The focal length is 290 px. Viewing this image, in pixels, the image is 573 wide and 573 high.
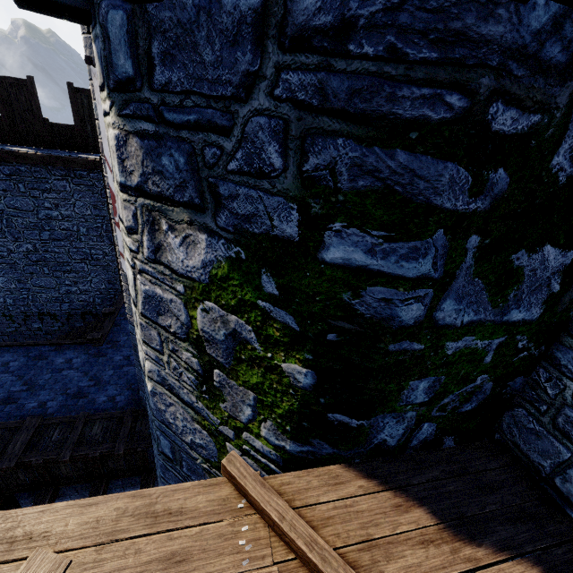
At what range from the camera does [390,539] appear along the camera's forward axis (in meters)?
2.11

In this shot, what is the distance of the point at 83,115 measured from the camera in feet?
31.4

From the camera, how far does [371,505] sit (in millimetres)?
2287

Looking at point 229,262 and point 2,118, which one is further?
point 2,118

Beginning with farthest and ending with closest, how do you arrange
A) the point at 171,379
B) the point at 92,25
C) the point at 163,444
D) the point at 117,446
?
the point at 117,446 > the point at 163,444 > the point at 171,379 > the point at 92,25

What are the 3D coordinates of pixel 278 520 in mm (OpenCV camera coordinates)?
(-53, 1618, 1980)

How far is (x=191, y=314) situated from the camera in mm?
2900

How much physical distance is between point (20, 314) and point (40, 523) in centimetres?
1299

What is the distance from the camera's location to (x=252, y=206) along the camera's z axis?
6.67ft

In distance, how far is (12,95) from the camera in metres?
8.96

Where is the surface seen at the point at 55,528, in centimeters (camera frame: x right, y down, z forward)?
(-154, 162, 191)

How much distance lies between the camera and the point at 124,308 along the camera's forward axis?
10719 mm

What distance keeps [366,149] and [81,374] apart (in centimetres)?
932

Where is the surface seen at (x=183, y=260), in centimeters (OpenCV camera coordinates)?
(-96, -25, 267)

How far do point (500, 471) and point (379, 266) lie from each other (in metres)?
2.49

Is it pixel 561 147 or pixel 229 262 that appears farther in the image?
pixel 229 262

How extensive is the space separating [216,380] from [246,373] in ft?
1.72

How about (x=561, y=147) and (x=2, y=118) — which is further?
(x=2, y=118)

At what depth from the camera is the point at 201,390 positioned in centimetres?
331

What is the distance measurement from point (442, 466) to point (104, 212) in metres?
11.8

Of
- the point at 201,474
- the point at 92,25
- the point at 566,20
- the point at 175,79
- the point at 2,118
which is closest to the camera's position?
the point at 566,20

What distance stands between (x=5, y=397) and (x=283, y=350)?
855cm

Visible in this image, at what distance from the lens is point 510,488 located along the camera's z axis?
2.55 metres
